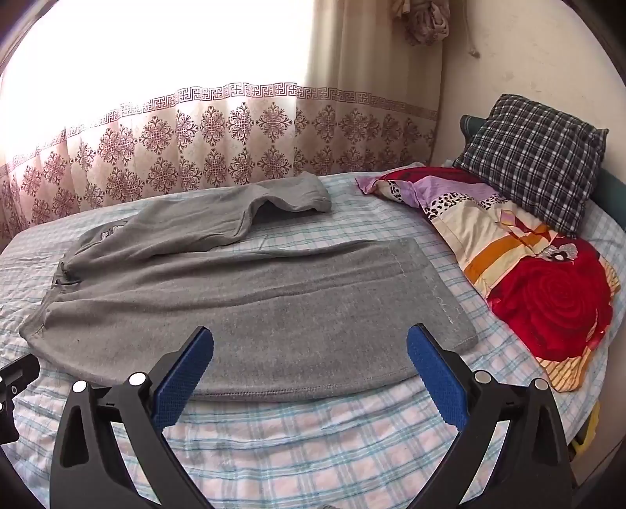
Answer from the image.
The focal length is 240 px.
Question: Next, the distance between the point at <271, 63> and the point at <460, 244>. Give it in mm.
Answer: 814 millimeters

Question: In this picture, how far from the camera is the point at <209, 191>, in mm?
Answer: 611 millimeters

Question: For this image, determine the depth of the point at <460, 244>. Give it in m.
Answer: 0.361 meters

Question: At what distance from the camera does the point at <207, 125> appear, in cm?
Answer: 69.3 centimeters

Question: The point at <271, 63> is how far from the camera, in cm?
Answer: 63.3 centimeters

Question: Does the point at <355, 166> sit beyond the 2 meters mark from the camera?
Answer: no

